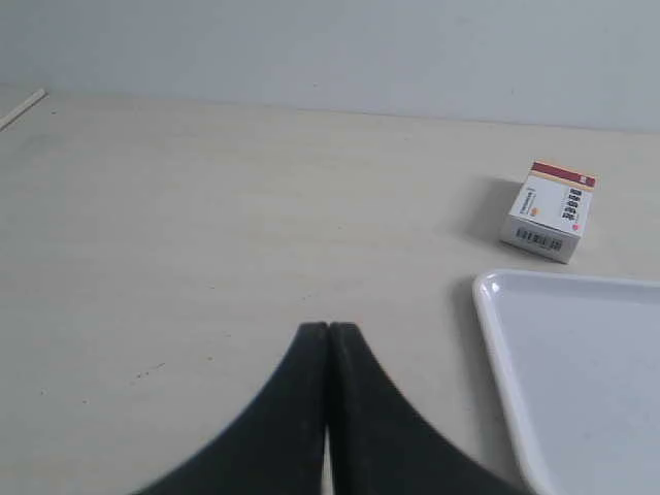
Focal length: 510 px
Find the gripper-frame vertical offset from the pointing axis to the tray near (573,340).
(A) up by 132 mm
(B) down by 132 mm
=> (B)
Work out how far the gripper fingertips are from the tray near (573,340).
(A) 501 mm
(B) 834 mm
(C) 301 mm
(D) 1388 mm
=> (C)
